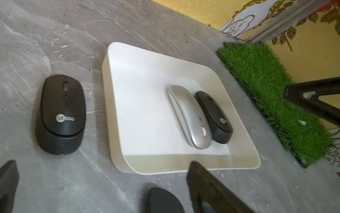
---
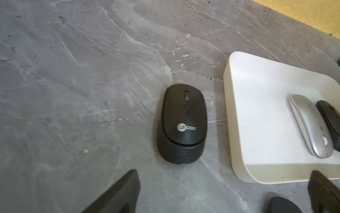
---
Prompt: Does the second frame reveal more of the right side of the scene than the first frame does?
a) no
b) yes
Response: a

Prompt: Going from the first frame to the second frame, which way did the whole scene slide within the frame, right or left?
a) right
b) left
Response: a

